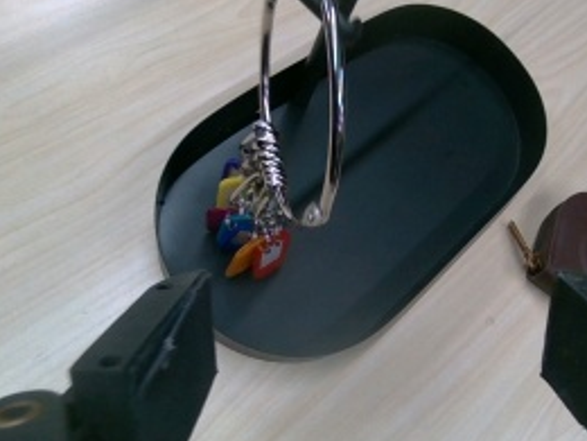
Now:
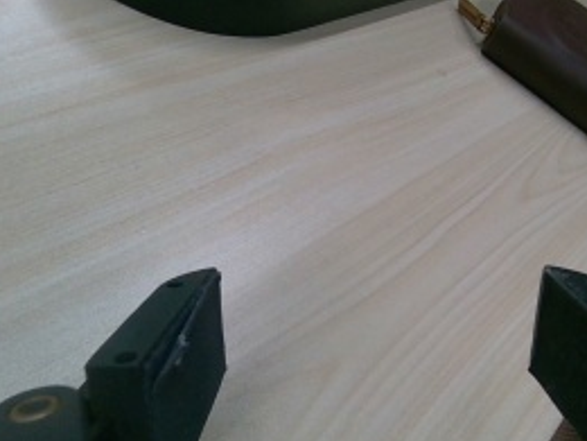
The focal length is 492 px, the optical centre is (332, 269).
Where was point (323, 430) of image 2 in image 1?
out of view
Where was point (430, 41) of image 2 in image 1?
[481, 284]
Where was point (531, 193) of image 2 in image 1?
[558, 429]
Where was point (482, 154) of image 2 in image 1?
[519, 403]
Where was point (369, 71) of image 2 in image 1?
[431, 346]
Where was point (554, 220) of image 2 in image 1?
out of view
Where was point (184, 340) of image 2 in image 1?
on the gripper
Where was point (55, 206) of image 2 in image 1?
out of view
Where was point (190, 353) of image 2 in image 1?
on the gripper
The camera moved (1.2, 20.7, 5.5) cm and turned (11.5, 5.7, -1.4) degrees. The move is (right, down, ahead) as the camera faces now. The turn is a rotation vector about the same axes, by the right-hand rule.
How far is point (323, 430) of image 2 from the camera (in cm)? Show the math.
Same point in image 1: out of view, so can't triangulate
Depth ~ 14.8 cm
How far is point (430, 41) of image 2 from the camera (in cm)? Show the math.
Same point in image 1: (481, 284)
Lens distortion: small
With the camera's turn undone = (481, 284) rotated by (-11.5, -5.7, 1.4) degrees = (430, 386)
Parallax in y = 386 - 41 = 345 px
Pixels from centre = 386 - 269 = 117 px
Depth = (focal length * move down - pixels from centre * move ahead) / parallax = (492 * 20.7 - 117 * 5.5) / 345 = (10184.4 - 643.5) / 345 = 9540.9 / 345 = 27.7 cm
